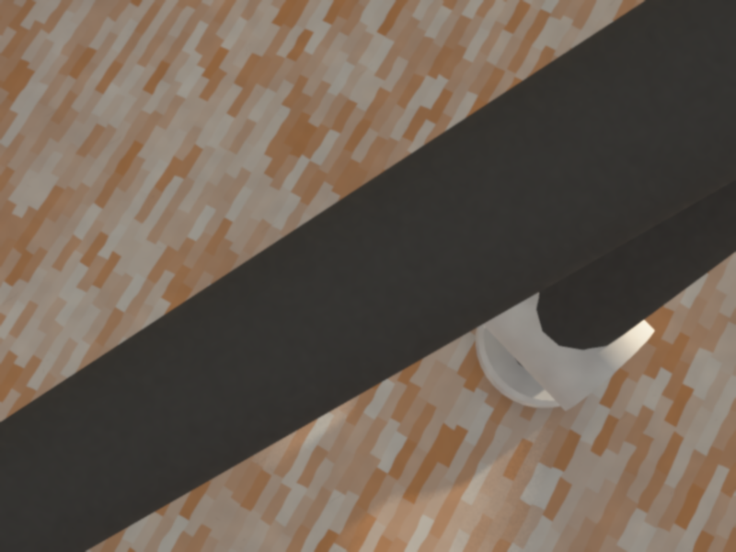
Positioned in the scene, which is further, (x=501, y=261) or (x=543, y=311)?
(x=543, y=311)

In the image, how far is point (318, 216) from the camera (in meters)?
0.262

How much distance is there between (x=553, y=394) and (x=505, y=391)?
79 mm

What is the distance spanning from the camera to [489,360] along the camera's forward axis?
59.1 centimetres

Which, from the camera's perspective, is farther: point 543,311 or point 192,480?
point 543,311

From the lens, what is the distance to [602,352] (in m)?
0.485

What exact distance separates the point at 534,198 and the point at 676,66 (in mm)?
51

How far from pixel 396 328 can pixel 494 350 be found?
14.22 inches

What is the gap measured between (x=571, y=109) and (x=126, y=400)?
0.170 meters

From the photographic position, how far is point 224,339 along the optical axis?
0.254 m

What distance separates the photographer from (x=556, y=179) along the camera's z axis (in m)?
0.223

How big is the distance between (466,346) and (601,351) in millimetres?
158

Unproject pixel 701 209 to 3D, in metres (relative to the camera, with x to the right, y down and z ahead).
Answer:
(0.145, -0.029, 0.342)

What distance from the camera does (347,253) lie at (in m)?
0.242

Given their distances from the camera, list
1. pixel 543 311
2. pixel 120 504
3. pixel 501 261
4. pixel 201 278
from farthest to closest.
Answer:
1. pixel 201 278
2. pixel 543 311
3. pixel 120 504
4. pixel 501 261

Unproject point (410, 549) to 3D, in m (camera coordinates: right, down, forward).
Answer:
(0.033, 0.208, 0.600)

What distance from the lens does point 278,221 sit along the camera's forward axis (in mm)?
662

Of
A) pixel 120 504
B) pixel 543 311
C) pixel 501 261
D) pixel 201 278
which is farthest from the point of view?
pixel 201 278

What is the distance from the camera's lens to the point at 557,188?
0.735 ft

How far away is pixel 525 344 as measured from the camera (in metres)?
0.506

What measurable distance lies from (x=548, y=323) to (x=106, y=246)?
1.261ft

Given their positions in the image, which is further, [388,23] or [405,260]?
[388,23]

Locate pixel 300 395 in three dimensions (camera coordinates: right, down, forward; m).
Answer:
(-0.022, 0.039, 0.256)
